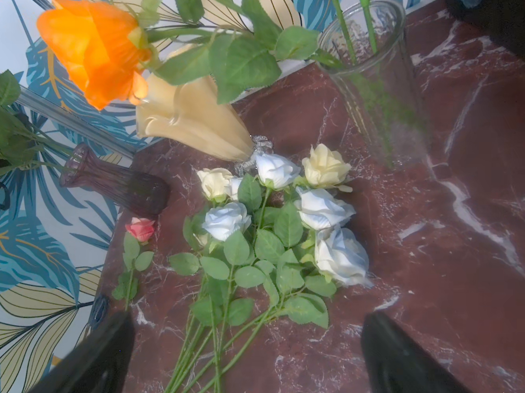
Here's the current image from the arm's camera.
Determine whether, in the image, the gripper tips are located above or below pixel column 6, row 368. above
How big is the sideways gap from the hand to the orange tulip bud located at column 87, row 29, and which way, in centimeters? left 9.3 centimeters
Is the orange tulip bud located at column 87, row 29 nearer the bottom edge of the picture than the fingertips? no
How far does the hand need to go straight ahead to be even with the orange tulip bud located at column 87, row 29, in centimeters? 10.9 centimeters
